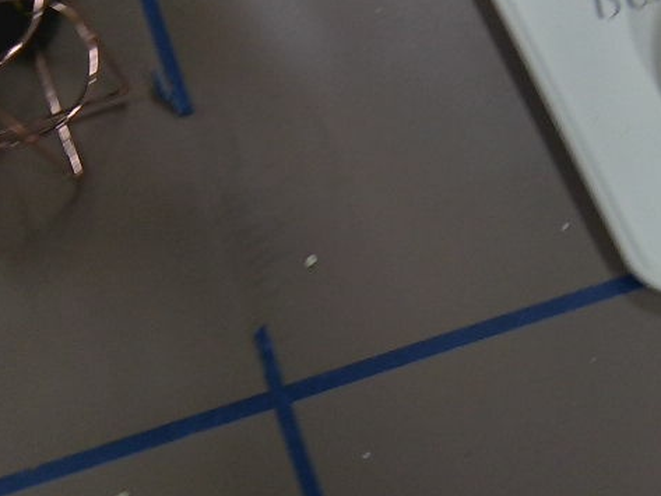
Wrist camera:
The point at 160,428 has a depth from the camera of 34.2 cm.
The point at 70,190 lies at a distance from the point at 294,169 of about 12.7 cm.
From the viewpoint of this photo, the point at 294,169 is 38.0 cm away.
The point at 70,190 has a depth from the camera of 37.6 cm.
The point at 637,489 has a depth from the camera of 33.2 cm.
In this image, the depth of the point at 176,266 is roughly 36.5 cm.
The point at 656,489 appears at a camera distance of 33.2 cm.
